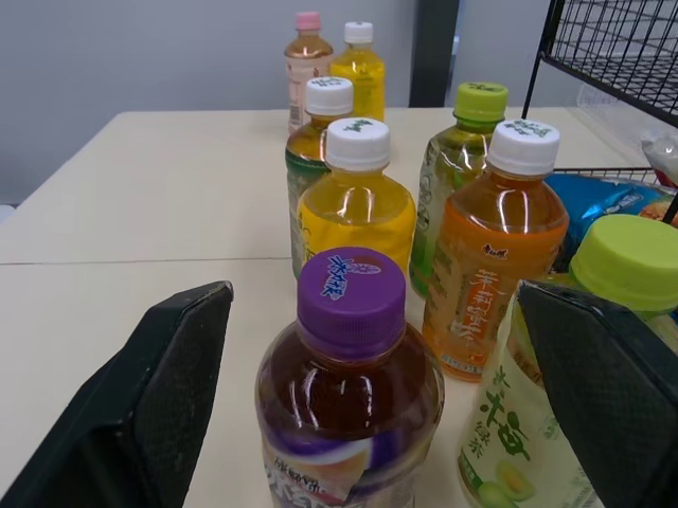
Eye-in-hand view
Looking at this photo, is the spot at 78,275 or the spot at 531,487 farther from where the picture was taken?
spot at 78,275
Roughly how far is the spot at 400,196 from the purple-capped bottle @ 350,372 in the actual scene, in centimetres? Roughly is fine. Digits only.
11
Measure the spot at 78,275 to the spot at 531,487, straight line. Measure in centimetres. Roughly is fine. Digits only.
35
